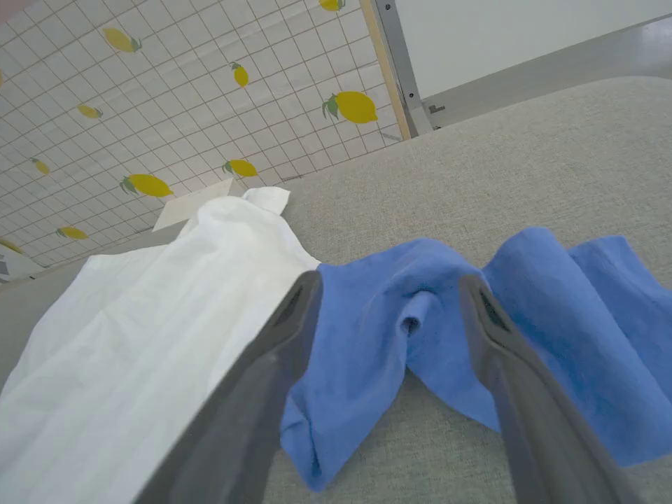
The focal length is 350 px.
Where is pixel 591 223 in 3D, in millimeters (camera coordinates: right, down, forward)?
(169, -19, 209)

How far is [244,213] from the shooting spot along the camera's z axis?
320 millimetres

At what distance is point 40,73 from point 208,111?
34.2cm

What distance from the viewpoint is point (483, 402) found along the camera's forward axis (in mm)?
160

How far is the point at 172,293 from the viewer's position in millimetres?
301

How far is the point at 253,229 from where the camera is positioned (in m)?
0.310

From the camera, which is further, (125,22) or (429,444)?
(125,22)

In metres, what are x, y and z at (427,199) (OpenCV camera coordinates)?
(0.077, -0.044, 0.283)

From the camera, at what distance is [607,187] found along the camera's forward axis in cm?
22.3

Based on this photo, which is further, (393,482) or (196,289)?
(196,289)

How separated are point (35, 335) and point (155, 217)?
75.5 centimetres

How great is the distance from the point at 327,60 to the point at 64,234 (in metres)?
0.959

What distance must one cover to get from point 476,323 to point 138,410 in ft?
0.818

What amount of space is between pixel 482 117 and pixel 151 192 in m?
0.926

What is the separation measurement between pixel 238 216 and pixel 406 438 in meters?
0.227

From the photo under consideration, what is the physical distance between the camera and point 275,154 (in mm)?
913

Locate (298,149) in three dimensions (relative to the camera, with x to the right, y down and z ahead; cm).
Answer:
(-9.2, -26.2, 89.8)

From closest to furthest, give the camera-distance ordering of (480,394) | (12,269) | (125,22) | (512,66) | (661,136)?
(480,394) < (661,136) < (125,22) < (512,66) < (12,269)

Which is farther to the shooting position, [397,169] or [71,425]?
[397,169]

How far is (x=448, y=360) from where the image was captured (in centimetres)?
17.5

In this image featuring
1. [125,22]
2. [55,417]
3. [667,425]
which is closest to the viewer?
[667,425]

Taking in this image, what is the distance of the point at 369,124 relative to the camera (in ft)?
2.760

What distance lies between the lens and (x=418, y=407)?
183mm
